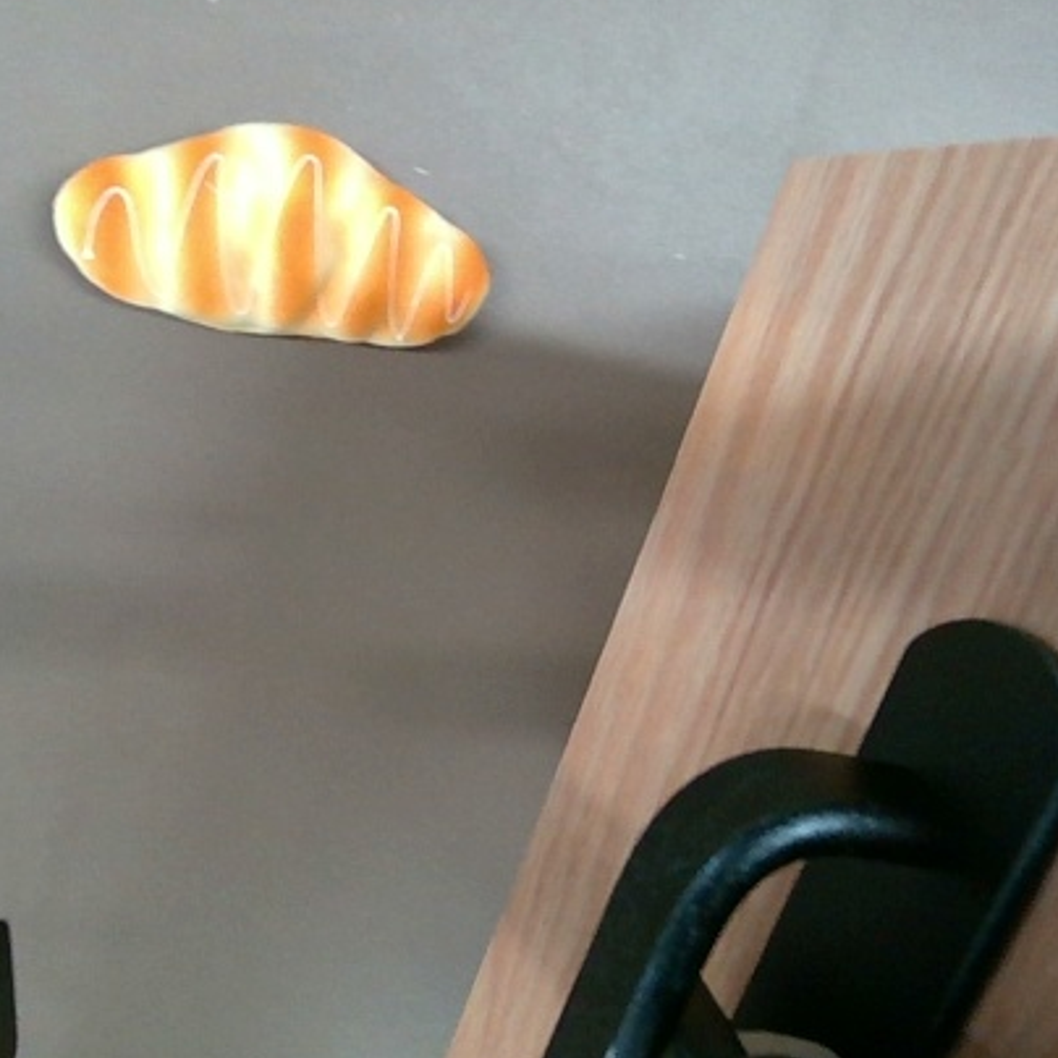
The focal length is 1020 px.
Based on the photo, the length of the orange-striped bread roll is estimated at 13.0 centimetres.
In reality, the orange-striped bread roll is 5.9 centimetres wide.
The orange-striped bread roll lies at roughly 29.7 centimetres from the camera.
